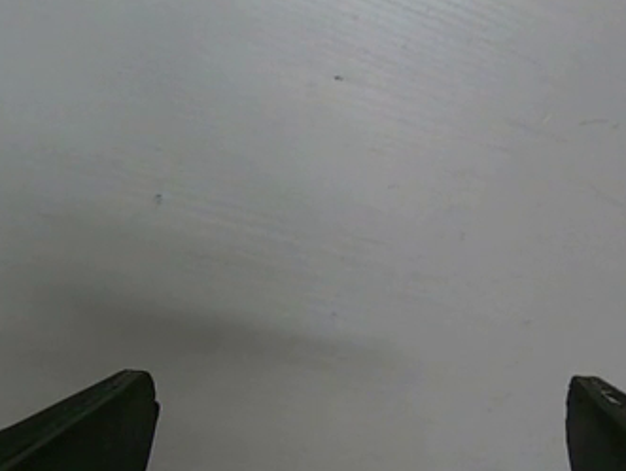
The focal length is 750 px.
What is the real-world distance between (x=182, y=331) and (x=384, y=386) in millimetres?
82

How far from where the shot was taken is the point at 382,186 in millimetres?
272

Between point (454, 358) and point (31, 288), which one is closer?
point (31, 288)

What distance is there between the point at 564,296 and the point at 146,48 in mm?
182

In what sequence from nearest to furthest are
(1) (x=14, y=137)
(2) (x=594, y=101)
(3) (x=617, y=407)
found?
1. (3) (x=617, y=407)
2. (1) (x=14, y=137)
3. (2) (x=594, y=101)

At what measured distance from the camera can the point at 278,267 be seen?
0.894 ft

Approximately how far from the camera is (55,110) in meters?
0.249

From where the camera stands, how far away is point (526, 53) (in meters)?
0.270

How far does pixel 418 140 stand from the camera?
10.65 inches

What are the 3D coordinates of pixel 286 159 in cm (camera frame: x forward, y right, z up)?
(26.4, -0.9, 2.6)

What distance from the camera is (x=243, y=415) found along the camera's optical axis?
0.284m

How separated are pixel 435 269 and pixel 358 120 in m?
0.064

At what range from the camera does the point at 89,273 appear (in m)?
0.262

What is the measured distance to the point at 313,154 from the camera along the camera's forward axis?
265 millimetres

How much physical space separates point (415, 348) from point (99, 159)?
13.5 cm

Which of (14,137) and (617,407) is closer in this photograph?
(617,407)

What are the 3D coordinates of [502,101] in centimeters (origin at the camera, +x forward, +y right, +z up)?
(27.2, 6.9, 4.9)

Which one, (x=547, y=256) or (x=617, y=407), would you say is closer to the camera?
(x=617, y=407)

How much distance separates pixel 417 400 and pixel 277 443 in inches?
2.31

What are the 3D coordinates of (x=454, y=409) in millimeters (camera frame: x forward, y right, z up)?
(299, 59, -72)

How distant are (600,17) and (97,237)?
7.70 inches

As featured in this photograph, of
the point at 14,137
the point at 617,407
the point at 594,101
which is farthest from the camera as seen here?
the point at 594,101

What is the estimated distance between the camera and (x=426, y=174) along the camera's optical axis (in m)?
0.274
